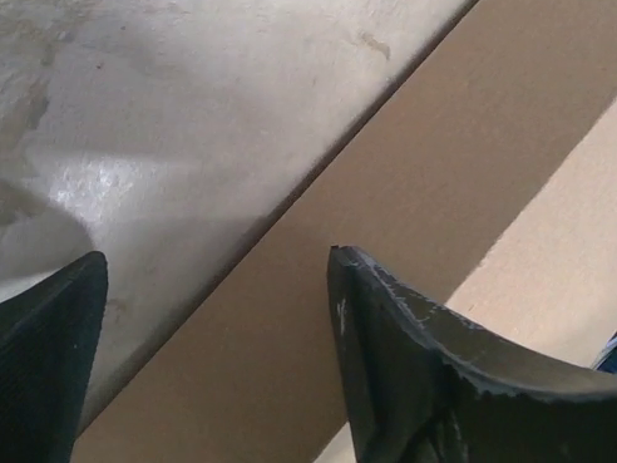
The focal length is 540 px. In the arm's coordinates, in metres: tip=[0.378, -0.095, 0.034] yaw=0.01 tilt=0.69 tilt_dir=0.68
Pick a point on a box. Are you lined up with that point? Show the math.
Box: pixel (517, 183)
Going straight down, the gripper lands at: (185, 217)
Offset right in the picture: about 0.078 m
Offset up in the picture: about 0.015 m
Picture right, in the arm's axes = (cos(yaw), sin(yaw)) = (cos(0.01), sin(0.01)) = (1.000, 0.010)
Picture up, in the arm's axes = (-sin(yaw), cos(yaw)) = (-0.010, 1.000)
Move = offset right * picture right + offset up * picture up = 0.078 * (1.000, 0.010) + 0.015 * (-0.010, 1.000) = (0.078, 0.016) m
New position = tip + move = (0.378, -0.095) + (0.078, 0.016) = (0.456, -0.079) m
Distance to move = sqrt(0.078^2 + 0.016^2) = 0.080 m
Lined up (within 0.02 m)? 0.080 >= 0.02, so no
